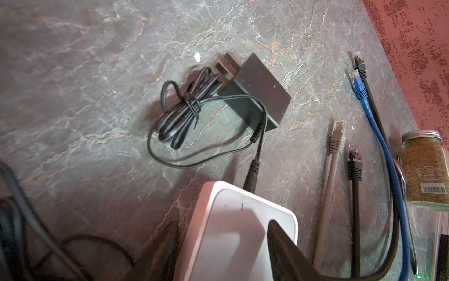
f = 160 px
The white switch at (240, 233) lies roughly 11 millimetres from the fingertips.
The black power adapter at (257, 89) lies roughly 92 millimetres from the fingertips.
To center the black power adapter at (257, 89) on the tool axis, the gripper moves 27 millimetres to the right and 66 millimetres up.
